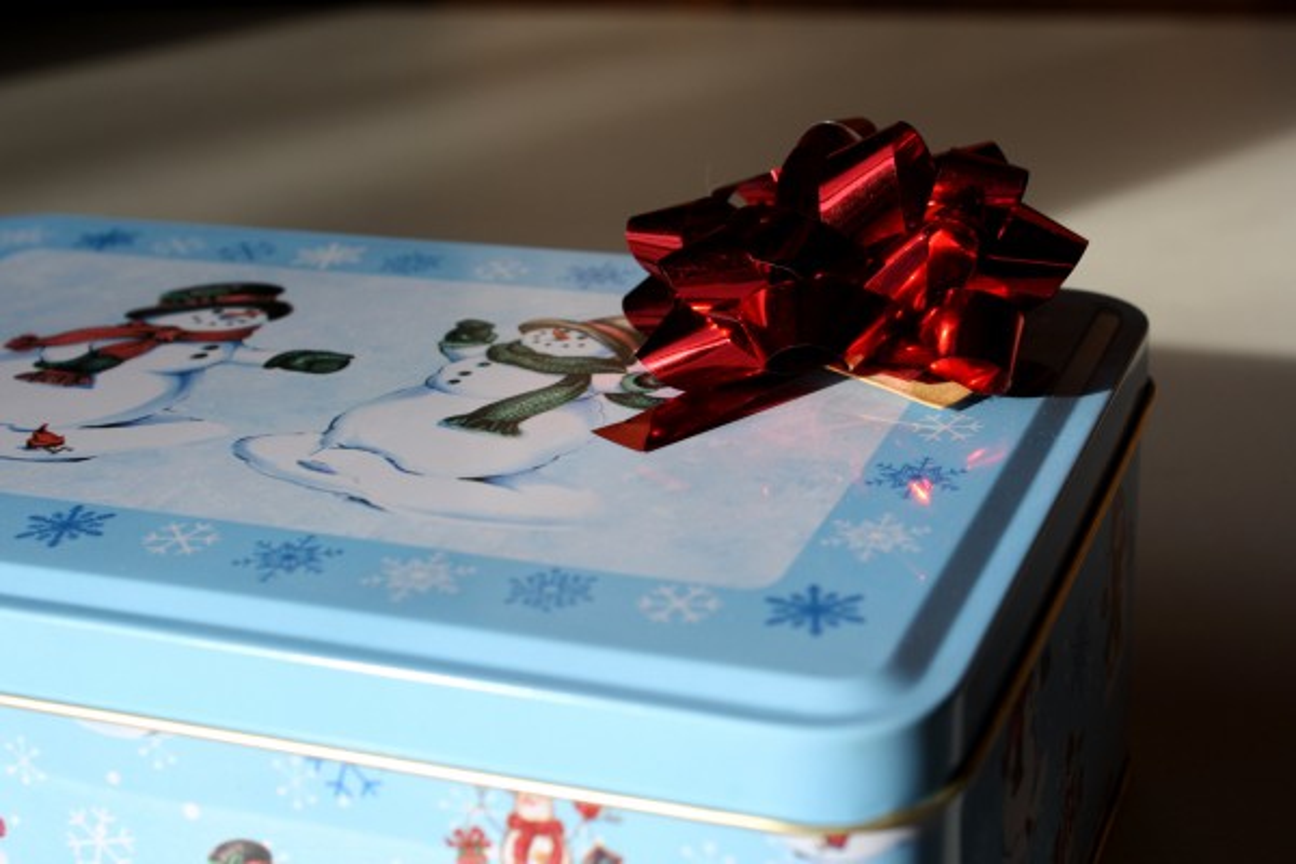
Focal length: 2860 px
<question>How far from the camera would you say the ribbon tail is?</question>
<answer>roughly 50.0 cm</answer>
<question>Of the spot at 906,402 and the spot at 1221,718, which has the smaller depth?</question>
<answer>the spot at 906,402</answer>
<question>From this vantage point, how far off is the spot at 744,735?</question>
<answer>roughly 40.9 cm</answer>
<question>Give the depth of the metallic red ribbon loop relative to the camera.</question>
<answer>roughly 51.1 cm</answer>
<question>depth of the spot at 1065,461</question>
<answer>roughly 47.4 cm</answer>
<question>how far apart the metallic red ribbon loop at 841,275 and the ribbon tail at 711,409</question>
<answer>roughly 3.5 cm</answer>
